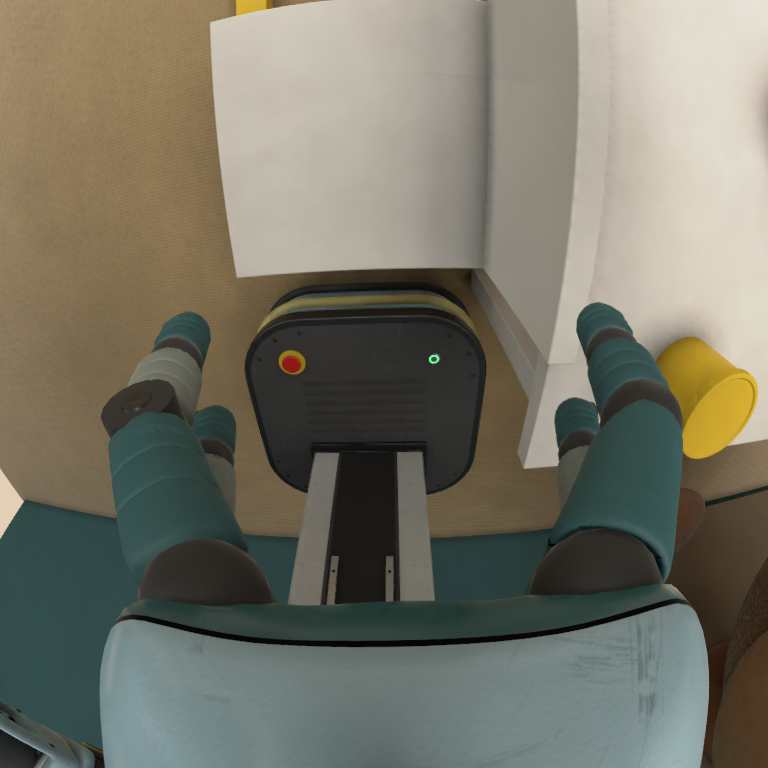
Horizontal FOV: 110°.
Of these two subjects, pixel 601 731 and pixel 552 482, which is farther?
pixel 552 482

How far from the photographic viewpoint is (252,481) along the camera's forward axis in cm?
120.8

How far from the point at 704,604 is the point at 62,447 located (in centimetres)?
243.5

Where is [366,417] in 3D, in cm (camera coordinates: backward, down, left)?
(-74.0, 6.2, 3.3)

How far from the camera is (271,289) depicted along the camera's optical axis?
854mm

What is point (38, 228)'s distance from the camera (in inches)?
28.52

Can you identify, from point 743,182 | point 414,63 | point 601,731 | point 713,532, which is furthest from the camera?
point 713,532

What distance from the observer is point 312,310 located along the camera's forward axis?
69.0cm

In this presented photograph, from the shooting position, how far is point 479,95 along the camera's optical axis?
1.235ft

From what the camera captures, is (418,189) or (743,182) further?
(418,189)

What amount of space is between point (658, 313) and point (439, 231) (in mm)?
281

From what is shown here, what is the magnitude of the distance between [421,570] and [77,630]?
1.37 m

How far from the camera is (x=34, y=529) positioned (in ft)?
4.18

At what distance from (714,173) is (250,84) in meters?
0.51

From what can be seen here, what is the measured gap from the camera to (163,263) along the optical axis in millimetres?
809

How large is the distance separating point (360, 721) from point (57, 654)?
1.70 m

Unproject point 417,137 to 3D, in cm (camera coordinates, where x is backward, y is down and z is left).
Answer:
(-41.0, -29.3, -4.0)

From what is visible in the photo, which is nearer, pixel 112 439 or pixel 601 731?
pixel 601 731

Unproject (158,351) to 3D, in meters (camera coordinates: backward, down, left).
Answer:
(-0.090, -0.008, 0.057)

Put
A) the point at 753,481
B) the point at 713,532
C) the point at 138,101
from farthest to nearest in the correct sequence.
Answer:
1. the point at 753,481
2. the point at 713,532
3. the point at 138,101

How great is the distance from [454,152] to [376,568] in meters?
0.58

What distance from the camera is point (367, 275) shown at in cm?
83.8

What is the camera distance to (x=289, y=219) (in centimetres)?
46.8
